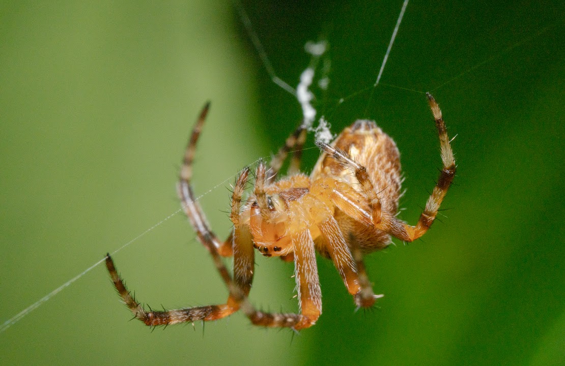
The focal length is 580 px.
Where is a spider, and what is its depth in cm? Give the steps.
Position in the image: (306, 220)
Opposite edges: (128, 304), (450, 149)
Span in pixels = √((450 − 128)² + (304 − 149)²) = 357 px
True span ≈ 2.0 cm
Distance = focal length × true span / span in pixels = 580 × 2.0 / 357 = 3.2 cm
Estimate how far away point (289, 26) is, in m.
0.04
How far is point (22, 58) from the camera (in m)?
0.04
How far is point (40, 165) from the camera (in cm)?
4.2
